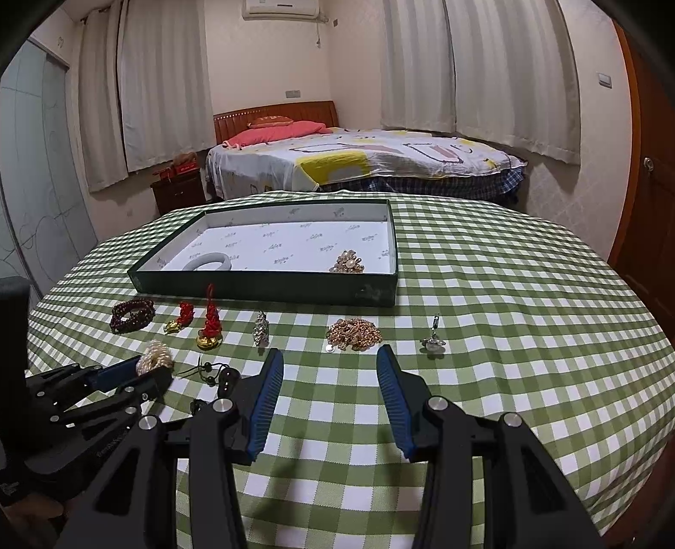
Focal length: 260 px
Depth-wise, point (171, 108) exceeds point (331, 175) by 101.7 cm.
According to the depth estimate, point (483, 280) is 25.9 cm from the camera.
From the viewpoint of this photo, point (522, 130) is 108.0 cm away.
